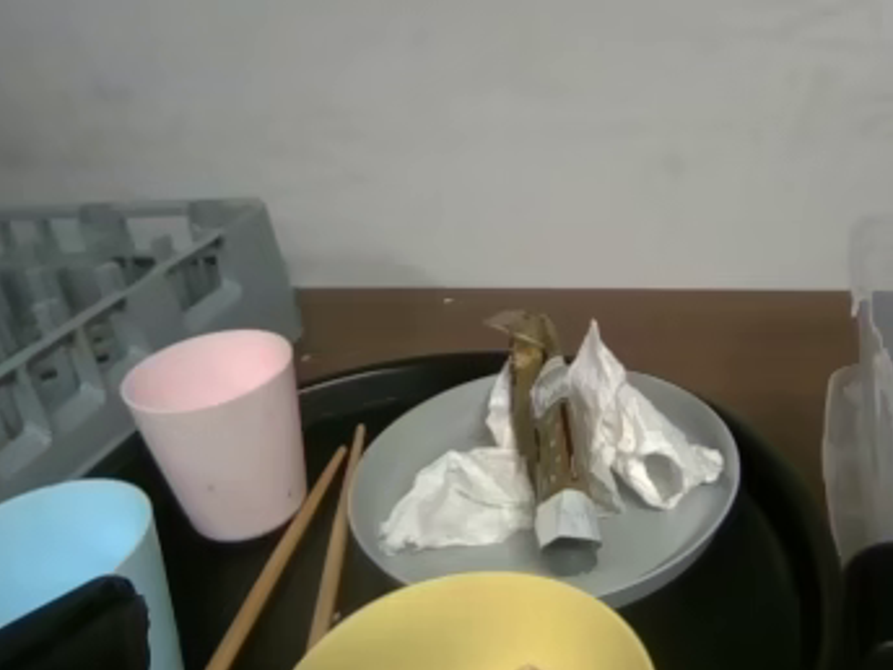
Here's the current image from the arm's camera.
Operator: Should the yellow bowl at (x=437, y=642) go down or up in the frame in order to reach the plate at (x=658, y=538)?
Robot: up
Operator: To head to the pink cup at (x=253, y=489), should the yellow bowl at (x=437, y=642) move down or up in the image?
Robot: up
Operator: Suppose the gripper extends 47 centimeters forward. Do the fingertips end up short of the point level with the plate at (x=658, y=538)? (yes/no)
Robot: No.
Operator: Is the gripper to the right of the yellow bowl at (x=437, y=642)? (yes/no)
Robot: Yes.
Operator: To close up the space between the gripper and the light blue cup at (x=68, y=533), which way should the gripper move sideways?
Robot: left
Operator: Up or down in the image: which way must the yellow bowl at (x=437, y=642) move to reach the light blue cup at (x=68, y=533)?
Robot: up
